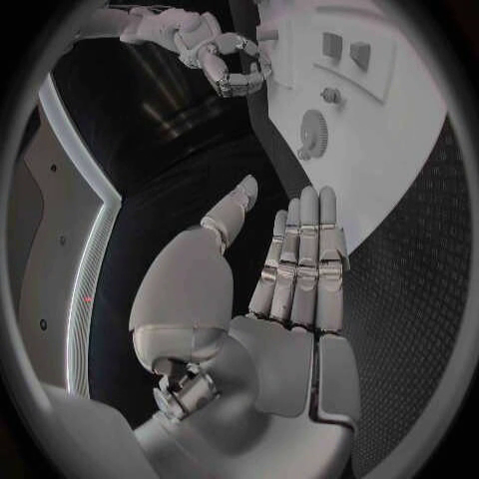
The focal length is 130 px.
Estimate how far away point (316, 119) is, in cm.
14.3
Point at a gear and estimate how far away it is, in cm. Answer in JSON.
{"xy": [315, 131], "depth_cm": 15.2}
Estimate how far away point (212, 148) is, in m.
1.802
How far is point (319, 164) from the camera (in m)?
0.189
